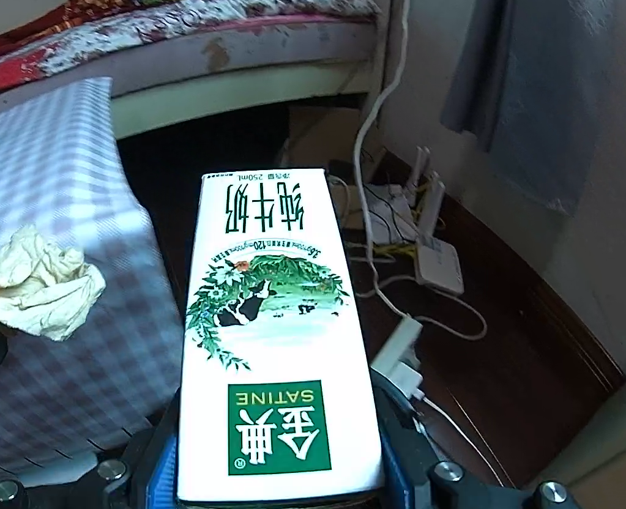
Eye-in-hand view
The distance from the camera to the spot at pixel [276, 43] is 75.4 centimetres.
Given the spot at pixel [357, 215] and the spot at pixel [82, 172], the farther one from the lens is the spot at pixel [357, 215].
The distance from the camera to the spot at pixel [219, 5] is 66.9 centimetres.
Of the spot at pixel [354, 495] and the spot at pixel [32, 44], nearest the camera position is the spot at pixel [354, 495].
Measured in 3D, the distance from the spot at pixel [479, 279] to the spot at pixel [357, 215] is 32.0 centimetres.
Measured from the camera, the spot at pixel [479, 279] is 80.6 centimetres away.
